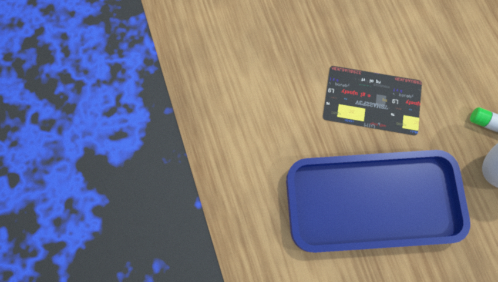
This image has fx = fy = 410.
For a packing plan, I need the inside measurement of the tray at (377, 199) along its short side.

7 cm

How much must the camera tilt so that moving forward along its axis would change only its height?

15 deg

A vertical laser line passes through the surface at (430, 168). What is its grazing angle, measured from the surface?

90 deg

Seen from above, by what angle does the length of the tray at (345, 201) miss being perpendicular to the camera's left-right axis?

86 deg

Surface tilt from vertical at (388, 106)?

90 deg

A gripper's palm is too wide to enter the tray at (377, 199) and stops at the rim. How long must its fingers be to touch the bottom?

1 cm

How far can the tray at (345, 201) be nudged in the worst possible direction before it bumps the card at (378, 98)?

2 cm

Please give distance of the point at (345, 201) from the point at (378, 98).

10 cm

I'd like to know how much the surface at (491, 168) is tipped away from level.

81 deg

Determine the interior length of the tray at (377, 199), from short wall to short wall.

13 cm

